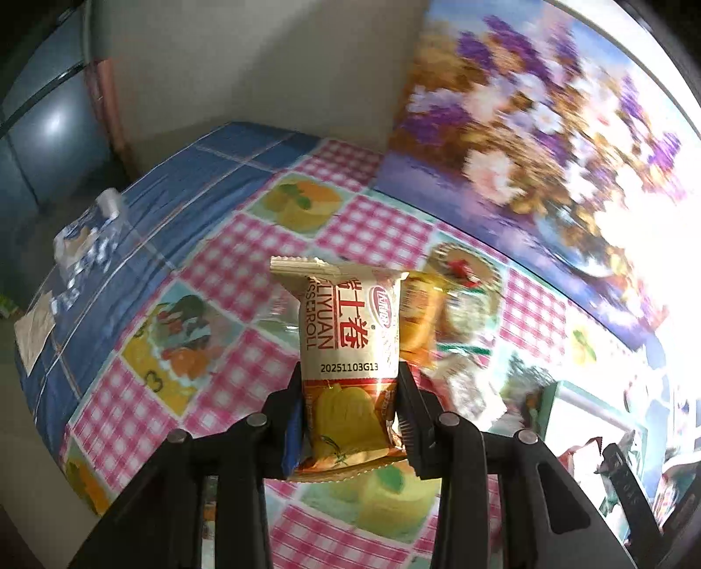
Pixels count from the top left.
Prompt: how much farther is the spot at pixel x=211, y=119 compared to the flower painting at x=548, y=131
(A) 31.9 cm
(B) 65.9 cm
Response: A

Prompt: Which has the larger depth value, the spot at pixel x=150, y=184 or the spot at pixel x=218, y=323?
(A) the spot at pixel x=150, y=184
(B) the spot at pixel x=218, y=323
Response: A

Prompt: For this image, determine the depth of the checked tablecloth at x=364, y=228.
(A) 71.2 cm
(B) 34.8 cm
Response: B

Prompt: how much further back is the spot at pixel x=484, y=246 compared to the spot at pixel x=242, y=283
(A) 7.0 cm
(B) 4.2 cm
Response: A

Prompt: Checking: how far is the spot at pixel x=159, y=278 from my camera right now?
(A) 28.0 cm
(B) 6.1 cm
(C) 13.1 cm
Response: A

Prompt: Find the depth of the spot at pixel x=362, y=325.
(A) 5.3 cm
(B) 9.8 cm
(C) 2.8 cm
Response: B

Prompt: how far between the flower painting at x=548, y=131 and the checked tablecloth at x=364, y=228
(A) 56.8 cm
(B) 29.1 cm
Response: B

